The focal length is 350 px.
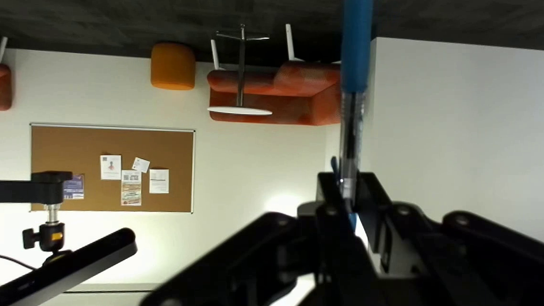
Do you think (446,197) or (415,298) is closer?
(415,298)

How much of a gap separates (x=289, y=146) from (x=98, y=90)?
2.700 m

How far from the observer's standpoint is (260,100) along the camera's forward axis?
15.696 feet

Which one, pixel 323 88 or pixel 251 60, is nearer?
pixel 323 88

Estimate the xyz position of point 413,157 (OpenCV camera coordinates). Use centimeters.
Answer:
(149.0, 4.3, 364.3)

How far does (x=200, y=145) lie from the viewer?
4990mm

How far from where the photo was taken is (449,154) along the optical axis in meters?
3.665

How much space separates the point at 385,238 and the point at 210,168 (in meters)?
5.002

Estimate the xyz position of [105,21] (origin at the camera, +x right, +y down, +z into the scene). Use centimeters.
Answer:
(-156.5, -123.4, 335.2)

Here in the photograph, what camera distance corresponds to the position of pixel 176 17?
10.335ft

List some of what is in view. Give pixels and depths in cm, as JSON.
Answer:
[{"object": "stool", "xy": [173, 66], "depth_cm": 438.9}, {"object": "pinboard", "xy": [84, 148], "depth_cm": 484.3}]

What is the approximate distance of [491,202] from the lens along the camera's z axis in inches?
147.11

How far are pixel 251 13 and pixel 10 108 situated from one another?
3.666m

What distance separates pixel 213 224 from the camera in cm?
512.0

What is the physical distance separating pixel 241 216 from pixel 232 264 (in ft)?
16.900

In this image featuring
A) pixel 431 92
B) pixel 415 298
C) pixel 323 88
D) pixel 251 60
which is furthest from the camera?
pixel 251 60

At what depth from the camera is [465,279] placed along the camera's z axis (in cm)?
8.4

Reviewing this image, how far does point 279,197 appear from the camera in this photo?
517.5 centimetres
